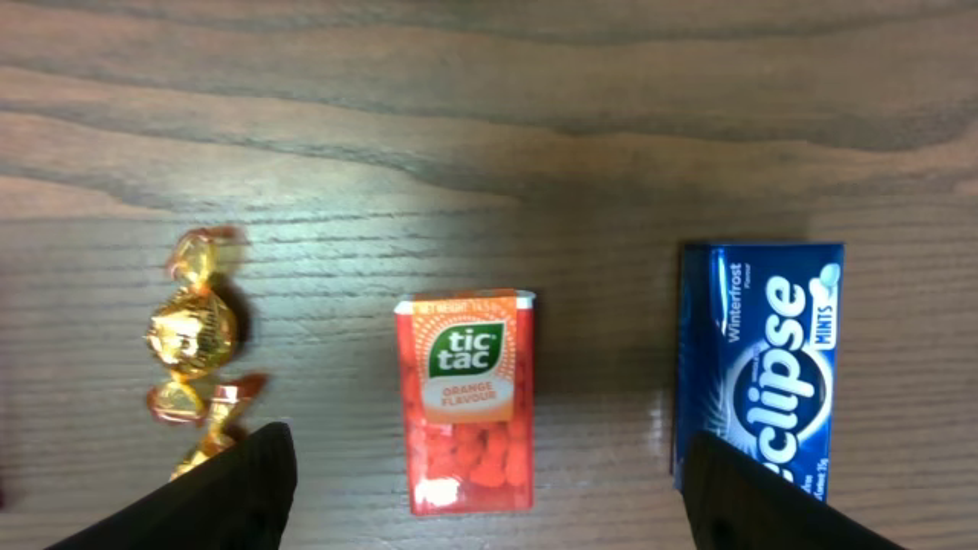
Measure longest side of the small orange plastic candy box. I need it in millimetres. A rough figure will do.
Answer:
64mm.
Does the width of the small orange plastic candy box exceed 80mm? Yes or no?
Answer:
No.
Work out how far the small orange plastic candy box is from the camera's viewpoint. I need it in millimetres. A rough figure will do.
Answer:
136mm.
